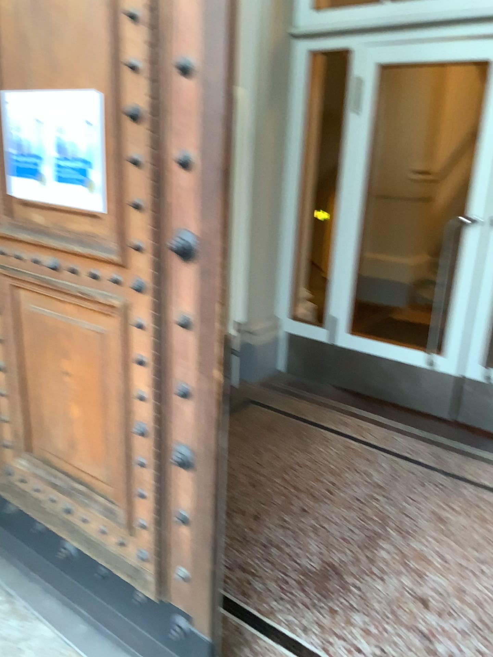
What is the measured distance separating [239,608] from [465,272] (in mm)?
2214

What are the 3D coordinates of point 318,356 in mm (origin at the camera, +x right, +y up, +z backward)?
(516, -251, -3859)

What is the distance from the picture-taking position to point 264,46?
334 cm

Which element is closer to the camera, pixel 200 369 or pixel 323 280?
pixel 200 369

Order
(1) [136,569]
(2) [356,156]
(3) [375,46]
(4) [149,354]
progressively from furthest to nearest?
1. (2) [356,156]
2. (3) [375,46]
3. (1) [136,569]
4. (4) [149,354]

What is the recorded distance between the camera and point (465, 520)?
2.47m

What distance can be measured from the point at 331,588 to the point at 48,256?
156 cm

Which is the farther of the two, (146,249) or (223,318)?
(146,249)

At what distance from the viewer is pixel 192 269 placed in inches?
50.7

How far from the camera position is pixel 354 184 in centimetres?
349

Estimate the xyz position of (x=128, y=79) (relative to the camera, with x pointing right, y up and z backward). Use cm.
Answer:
(-27, 57, -128)

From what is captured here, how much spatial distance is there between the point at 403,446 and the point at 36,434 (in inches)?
79.1

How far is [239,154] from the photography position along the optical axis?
11.2 ft

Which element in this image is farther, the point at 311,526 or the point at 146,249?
the point at 311,526

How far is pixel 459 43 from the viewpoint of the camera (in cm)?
296

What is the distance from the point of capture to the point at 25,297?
1782mm

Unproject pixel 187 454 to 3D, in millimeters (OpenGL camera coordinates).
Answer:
(-153, -351, -1438)

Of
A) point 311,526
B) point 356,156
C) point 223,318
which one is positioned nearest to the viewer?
point 223,318

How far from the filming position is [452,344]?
330cm

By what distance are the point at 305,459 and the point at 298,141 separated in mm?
2084

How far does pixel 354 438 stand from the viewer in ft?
10.3

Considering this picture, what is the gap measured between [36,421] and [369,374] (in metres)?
2.37

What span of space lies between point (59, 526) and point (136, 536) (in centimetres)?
40
